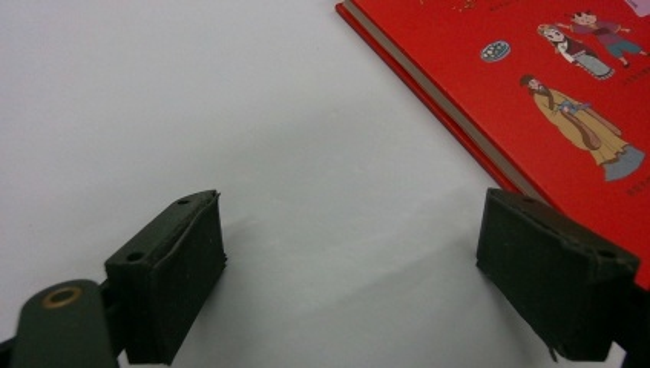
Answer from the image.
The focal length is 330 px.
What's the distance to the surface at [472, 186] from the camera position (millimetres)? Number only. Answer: 115
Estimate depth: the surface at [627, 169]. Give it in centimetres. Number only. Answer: 10.4
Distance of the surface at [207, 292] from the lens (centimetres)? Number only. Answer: 8.2
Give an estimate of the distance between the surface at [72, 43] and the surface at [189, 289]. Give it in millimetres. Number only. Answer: 139
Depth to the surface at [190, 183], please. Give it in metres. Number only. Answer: 0.115
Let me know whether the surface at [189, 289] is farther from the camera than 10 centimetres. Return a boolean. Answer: False
